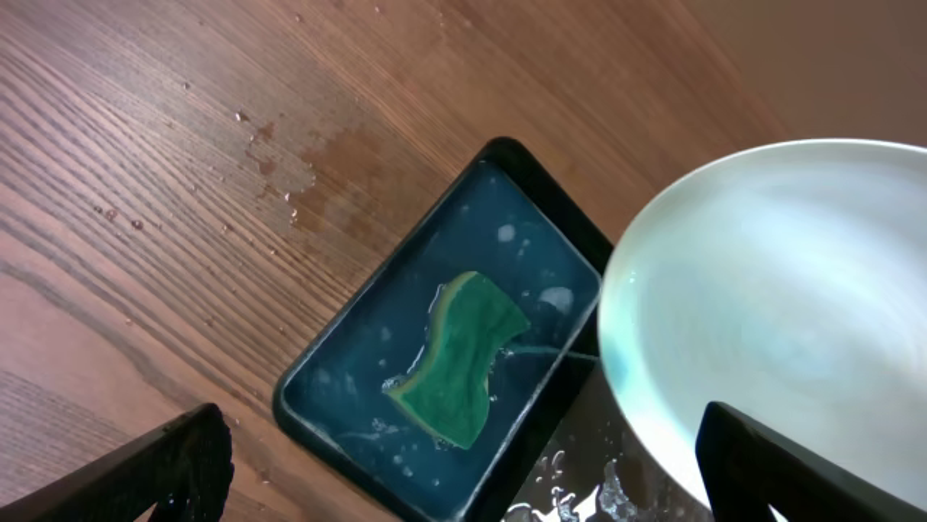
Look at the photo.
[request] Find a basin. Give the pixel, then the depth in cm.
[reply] 364,334, 34.4 cm
